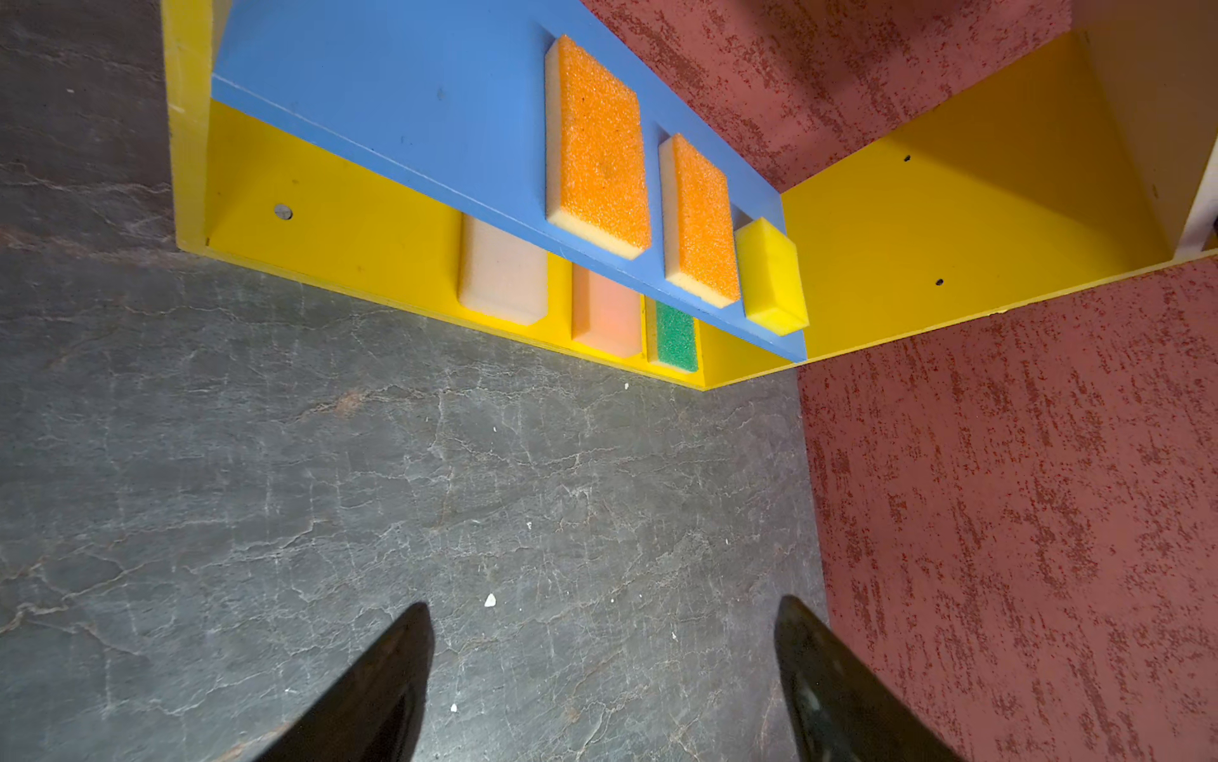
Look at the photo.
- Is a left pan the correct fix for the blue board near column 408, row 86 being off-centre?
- Yes
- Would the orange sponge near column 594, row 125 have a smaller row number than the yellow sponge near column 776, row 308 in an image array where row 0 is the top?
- Yes
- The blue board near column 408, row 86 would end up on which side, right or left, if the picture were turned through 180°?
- Right
